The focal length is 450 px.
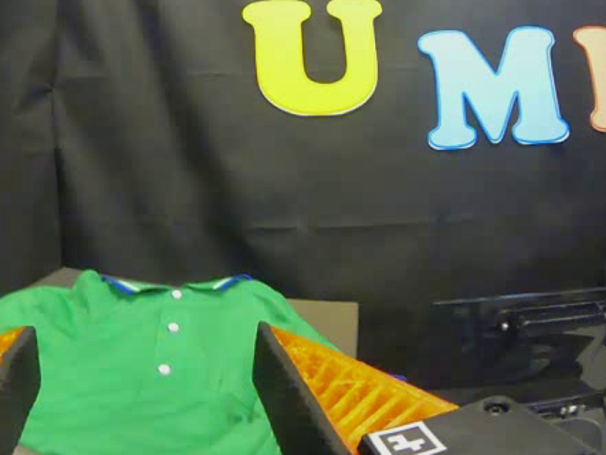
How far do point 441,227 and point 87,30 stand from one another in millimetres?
965

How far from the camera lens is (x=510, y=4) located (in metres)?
0.895

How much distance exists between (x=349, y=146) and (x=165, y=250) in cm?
49.9

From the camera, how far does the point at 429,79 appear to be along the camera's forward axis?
37.02 inches

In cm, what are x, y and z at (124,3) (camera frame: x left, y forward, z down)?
(38.9, 86.3, -59.9)

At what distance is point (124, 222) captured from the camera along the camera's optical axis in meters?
0.974

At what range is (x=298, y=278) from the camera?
102.8cm

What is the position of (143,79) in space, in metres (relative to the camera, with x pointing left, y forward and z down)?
(0.349, 0.913, -0.383)

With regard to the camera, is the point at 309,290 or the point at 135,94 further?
the point at 309,290

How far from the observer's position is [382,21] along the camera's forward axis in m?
0.926

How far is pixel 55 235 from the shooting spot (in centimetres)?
92.3

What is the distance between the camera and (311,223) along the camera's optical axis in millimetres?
1003

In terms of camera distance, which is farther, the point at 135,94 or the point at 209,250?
the point at 209,250

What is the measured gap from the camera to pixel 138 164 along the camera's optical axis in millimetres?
951

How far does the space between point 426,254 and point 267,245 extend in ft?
1.197

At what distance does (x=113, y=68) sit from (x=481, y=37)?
871mm

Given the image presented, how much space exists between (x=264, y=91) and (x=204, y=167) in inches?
9.33

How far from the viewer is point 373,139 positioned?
3.184ft

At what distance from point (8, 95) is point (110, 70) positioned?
0.245 m

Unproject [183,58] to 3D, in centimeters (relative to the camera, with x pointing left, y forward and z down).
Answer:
(25.4, 91.5, -43.4)
